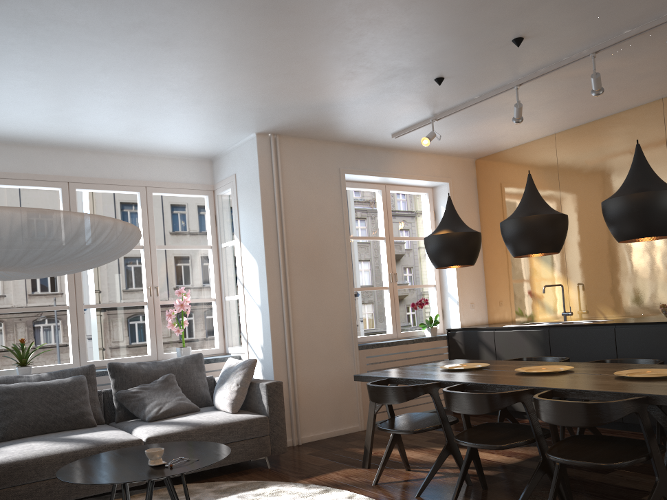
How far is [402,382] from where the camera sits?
4007 millimetres

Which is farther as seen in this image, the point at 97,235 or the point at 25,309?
the point at 25,309

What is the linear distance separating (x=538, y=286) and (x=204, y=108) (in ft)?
12.6

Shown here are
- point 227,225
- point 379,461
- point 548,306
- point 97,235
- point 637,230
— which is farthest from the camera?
point 227,225

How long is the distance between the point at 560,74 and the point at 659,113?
1390 mm

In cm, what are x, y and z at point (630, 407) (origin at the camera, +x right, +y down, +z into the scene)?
(130, 69, 262)

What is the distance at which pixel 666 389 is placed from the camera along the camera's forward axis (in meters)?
2.76

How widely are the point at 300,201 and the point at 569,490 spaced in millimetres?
3446

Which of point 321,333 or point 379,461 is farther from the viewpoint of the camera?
point 321,333

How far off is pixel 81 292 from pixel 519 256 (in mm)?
3716

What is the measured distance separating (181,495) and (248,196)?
2.72 m

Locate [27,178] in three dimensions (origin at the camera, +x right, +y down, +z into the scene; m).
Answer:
(-2.60, -0.60, 5.23)

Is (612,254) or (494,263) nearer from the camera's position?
(612,254)

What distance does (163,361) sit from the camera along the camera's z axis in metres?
5.12

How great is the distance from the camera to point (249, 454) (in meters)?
4.42

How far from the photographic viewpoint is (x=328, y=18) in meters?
3.52

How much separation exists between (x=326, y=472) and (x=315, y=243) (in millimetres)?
2199

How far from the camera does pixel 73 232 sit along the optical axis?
8.38 feet

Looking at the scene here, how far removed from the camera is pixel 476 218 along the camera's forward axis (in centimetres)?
703

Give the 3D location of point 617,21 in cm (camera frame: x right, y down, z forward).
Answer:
(173, -139, 384)

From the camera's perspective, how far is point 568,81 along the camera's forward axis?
4.81 metres

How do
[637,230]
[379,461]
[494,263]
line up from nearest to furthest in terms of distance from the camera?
[637,230]
[379,461]
[494,263]

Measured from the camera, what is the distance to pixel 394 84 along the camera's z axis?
4.58 meters
